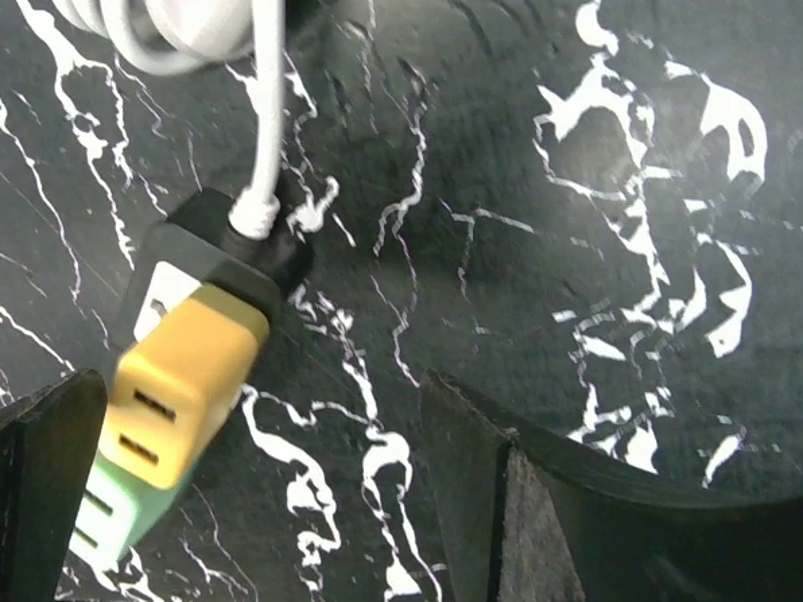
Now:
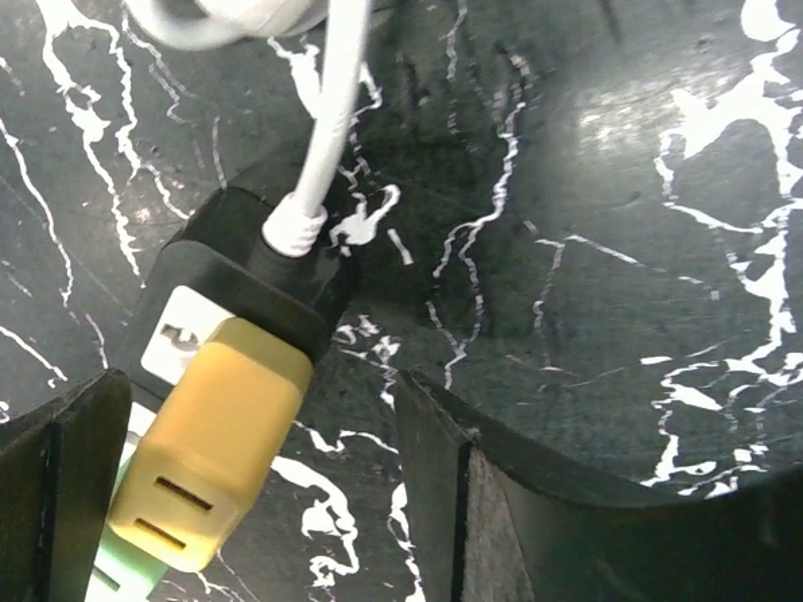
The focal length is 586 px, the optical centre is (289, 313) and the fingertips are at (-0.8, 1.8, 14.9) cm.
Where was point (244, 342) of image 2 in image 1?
[210, 300]
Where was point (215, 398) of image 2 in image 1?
[183, 336]
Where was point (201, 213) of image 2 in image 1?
[179, 206]
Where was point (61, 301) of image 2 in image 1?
[71, 299]
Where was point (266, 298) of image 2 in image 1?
[228, 267]
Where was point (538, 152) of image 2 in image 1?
[441, 142]
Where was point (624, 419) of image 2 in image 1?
[549, 373]
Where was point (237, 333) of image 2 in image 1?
[206, 294]
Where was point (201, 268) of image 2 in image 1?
[177, 245]
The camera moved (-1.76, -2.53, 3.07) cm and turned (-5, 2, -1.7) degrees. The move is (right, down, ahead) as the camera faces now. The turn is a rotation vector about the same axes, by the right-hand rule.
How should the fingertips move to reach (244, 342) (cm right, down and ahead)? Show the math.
Match in image 1: (210, 300)
Lens distortion: small
Without the rotation = (210, 300) rotated by (5, -2, 1.7) degrees = (190, 246)
Parallax in y = 246 - 342 = -96 px
Pixels from centre = 246 - 313 = -67 px
Depth = (focal length * move down - pixels from centre * move ahead) / parallax = (586 * (-2.53) - (-67) * 3.07) / (-96) = (-1482.58 - (-205.69)) / (-96) = -1276.89 / (-96) = 13.3 cm
Right of the camera = (x - centre x) * depth / focal length = (244 - 289) * 13.3 / 586 = -1.0 cm
Down from the camera = (y - centre y) * depth / focal length = (342 - 313) * 13.3 / 586 = 0.7 cm
From the fingertips = (right, down, depth) - fingertips = (-1.0, 0.7, 13.3) - (-0.8, 1.8, 14.9) = (-0.2, -1.1, -1.6) cm
Between the fingers? no
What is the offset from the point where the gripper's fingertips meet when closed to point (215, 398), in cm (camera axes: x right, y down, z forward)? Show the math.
Match in image 1: (183, 336)
Lens distortion: small
Without the rotation = (183, 336) rotated by (5, -2, 1.7) degrees = (162, 281)
Parallax in y = 281 - 398 = -117 px
Pixels from centre = 281 - 313 = -32 px
Depth = (focal length * move down - pixels from centre * move ahead) / parallax = (586 * (-2.53) - (-32) * 3.07) / (-117) = (-1482.58 - (-98.24)) / (-117) = -1384.34 / (-117) = 11.8 cm
Right of the camera = (x - centre x) * depth / focal length = (215 - 289) * 11.8 / 586 = -1.5 cm
Down from the camera = (y - centre y) * depth / focal length = (398 - 313) * 11.8 / 586 = 1.7 cm
From the fingertips = (right, down, depth) - fingertips = (-1.5, 1.7, 11.8) - (-0.8, 1.8, 14.9) = (-0.7, -0.1, -3.1) cm
Between the fingers? no
